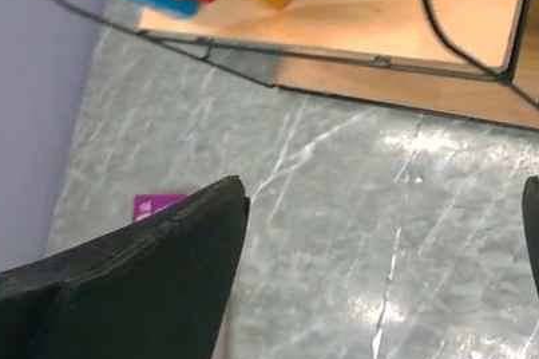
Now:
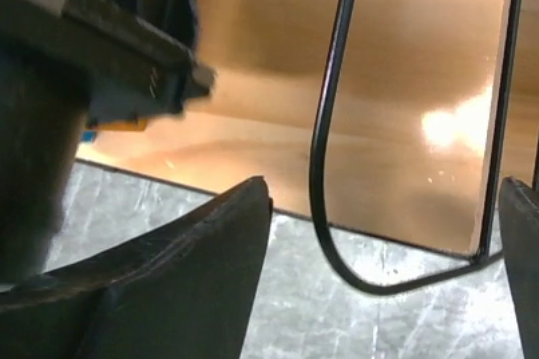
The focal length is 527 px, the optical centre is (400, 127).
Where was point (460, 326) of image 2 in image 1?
[476, 221]
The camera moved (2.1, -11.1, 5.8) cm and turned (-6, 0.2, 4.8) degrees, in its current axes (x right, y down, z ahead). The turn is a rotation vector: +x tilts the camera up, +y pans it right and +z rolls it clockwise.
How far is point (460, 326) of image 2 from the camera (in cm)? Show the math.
Match in image 1: (476, 221)
Lens distortion: small
With the camera's turn undone = (476, 221) rotated by (6, -0.2, -4.8) degrees = (478, 158)
Disparity in y = 158 - 326 = -168 px
Pixels from centre = 158 - 127 = 31 px
Depth = (focal length * move down - pixels from centre * move ahead) / disparity = (527 * (-11.1) - 31 * 5.8) / (-168) = (-5849.7 - 179.8) / (-168) = -6029.5 / (-168) = 35.9 cm
